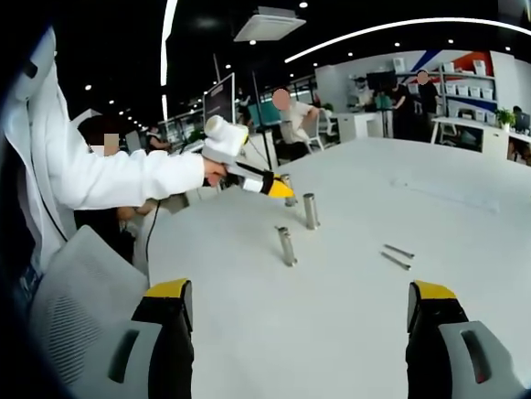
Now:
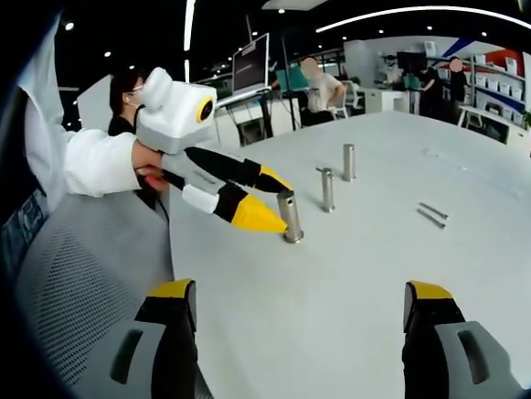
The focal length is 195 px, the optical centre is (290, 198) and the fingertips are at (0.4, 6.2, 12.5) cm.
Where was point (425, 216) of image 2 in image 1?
[390, 259]
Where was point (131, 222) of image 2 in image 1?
[113, 275]
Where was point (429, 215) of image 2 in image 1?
[393, 258]
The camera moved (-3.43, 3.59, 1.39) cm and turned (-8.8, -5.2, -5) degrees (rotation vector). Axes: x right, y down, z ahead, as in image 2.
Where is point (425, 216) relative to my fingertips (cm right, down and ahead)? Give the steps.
Match in image 1: (390, 259)
Lens distortion: too large to triangulate
Depth ≈ 22.5 cm
Right of the camera ≈ 19.1 cm
Down from the camera ≈ 2.5 cm
From the fingertips = (right, down, depth) - fingertips = (19.1, 2.5, 22.5) - (0.4, 6.2, 12.5) = (18.7, -3.7, 10.0) cm
Would the fingertips close on that exact spot? no
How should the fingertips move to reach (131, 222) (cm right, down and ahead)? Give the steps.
Match in image 1: (113, 275)
Lens distortion: too large to triangulate
Depth ≈ 22.5 cm
Right of the camera ≈ -24.6 cm
Down from the camera ≈ 3.7 cm
From the fingertips = (right, down, depth) - fingertips = (-24.6, 3.7, 22.5) - (0.4, 6.2, 12.5) = (-25.0, -2.5, 10.0) cm
Would the fingertips close on that exact spot? no
